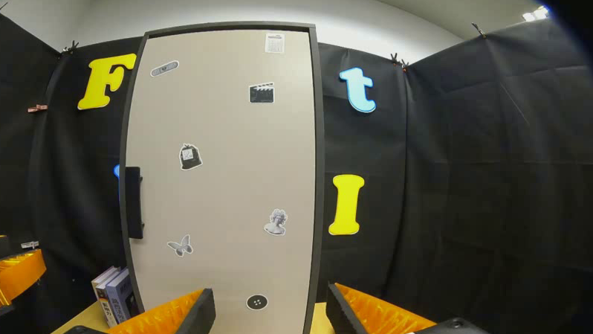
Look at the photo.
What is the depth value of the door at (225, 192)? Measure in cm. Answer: around 37.6 cm
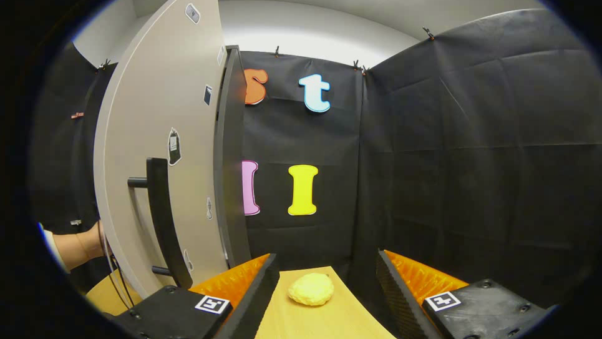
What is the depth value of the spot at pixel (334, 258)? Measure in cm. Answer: around 110.4 cm
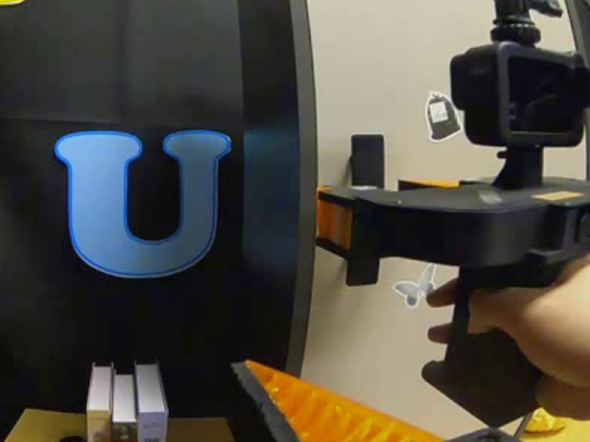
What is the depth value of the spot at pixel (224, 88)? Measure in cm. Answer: around 84.9 cm
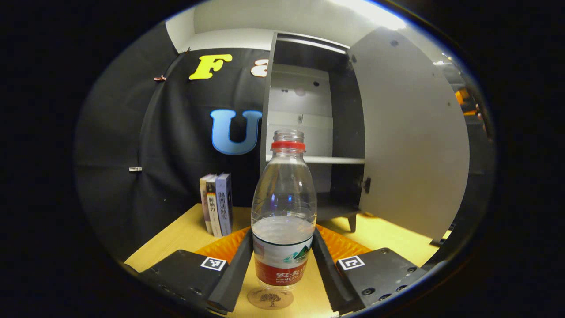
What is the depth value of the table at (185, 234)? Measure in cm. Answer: around 38.0 cm
